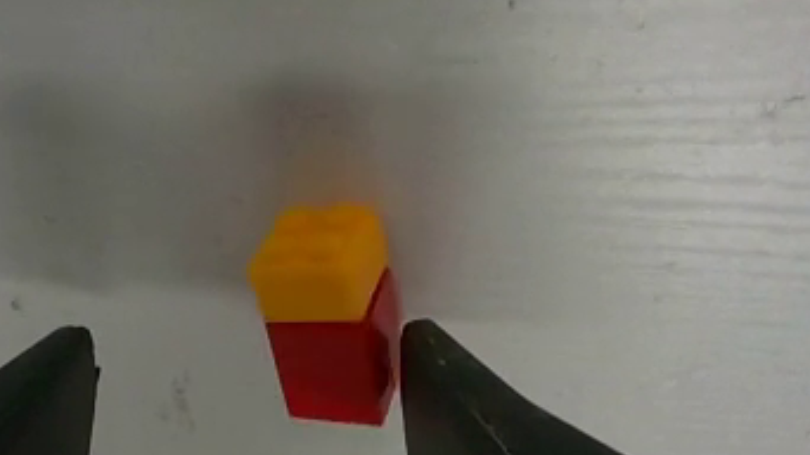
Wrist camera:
- the red lego at column 335, row 368 from gripper fingertips: 1.6 cm
